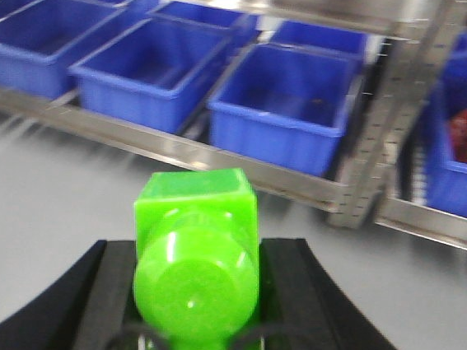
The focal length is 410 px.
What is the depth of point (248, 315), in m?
0.095
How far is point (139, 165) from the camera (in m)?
1.635
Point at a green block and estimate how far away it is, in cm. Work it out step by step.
Pixel: (198, 235)
Edge pixels: (135, 267), (259, 267)
Size in the image = 259 - 135 = 124 px
True size ≈ 2.9 cm
Depth = focal length * true size / size in the image = 410 * 2.9 / 124 = 9.6 cm
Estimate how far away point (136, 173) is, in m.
1.608
